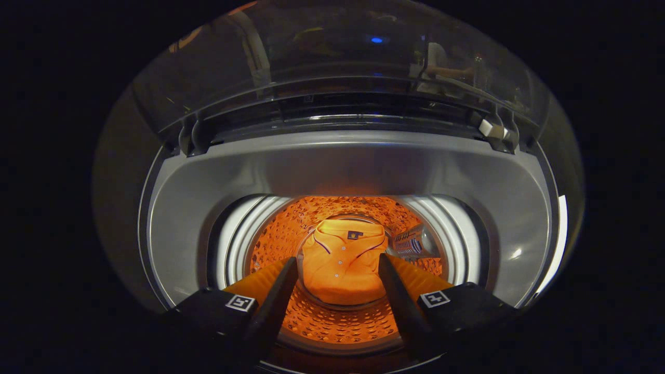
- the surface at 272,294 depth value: 8.0 cm
